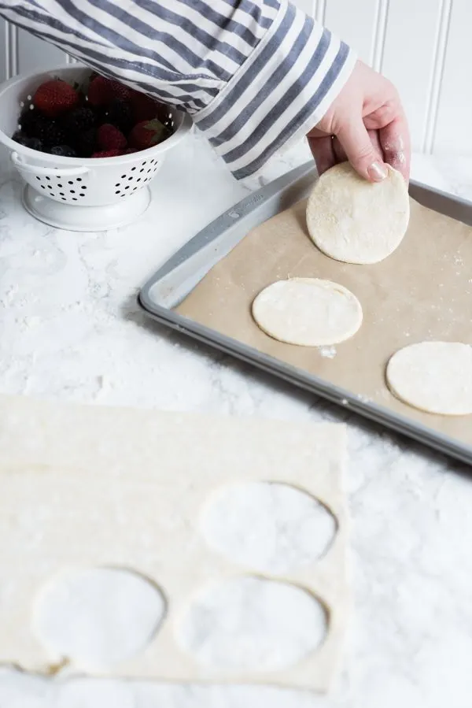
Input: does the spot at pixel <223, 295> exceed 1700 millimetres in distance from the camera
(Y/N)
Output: N
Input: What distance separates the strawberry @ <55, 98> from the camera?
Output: 1030 millimetres
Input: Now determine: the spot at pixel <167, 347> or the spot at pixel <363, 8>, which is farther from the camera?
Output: the spot at pixel <363, 8>
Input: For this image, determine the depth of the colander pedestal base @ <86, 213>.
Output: 1034 millimetres
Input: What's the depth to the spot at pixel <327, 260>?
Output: 1013 millimetres
